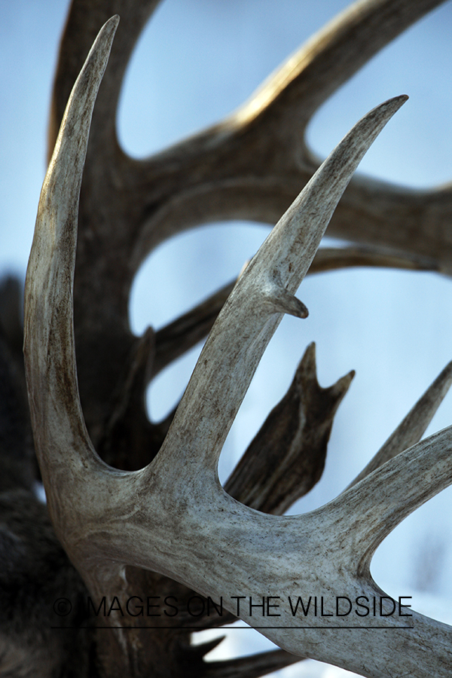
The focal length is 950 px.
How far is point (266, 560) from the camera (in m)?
0.375
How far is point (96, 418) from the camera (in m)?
0.547
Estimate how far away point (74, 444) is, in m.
0.419
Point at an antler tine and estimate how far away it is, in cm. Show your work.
Location: (58, 280)
Endpoints: (50, 495), (114, 16)
Span in the image = √((114 - 50)² + (495 - 16)²) = 483 px
True span ≈ 21.0 cm
Distance = focal length × true span / span in the image = 950 × 21.0 / 483 = 41.3 cm
